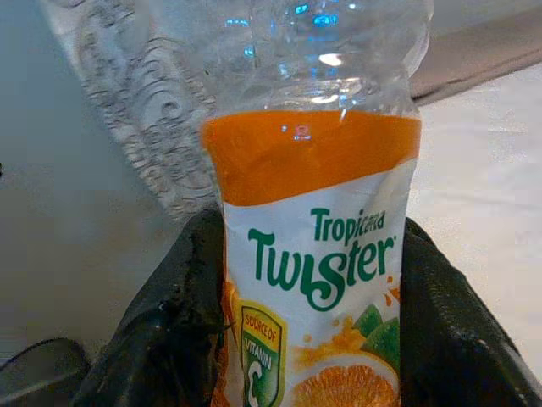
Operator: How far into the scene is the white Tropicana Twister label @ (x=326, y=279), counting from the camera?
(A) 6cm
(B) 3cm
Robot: A
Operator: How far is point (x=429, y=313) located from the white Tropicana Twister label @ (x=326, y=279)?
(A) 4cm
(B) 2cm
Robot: B
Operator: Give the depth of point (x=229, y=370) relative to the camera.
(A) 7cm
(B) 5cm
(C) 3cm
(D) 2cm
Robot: A
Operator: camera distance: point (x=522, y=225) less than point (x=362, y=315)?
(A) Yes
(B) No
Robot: B
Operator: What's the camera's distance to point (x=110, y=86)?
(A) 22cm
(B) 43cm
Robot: B
